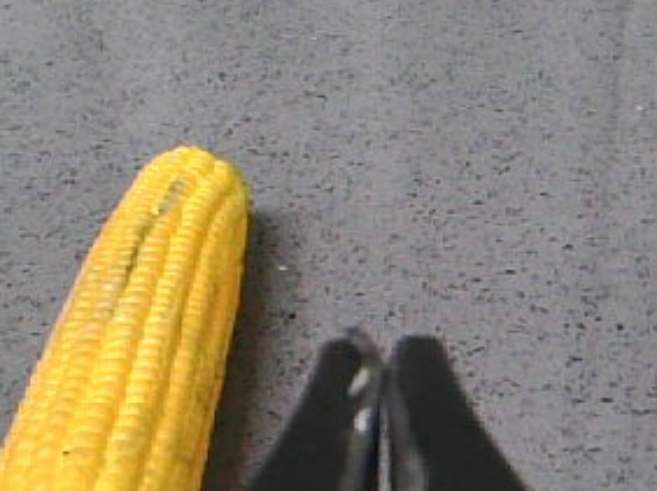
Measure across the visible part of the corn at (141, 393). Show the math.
Actual size ≈ 4.6 cm
Edge pixels: (43, 357), (211, 419)
Apparent size = √((211 - 43)² + (419 - 357)²) = 179 px
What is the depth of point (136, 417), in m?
0.278
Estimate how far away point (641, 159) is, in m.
0.438
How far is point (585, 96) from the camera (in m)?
0.475
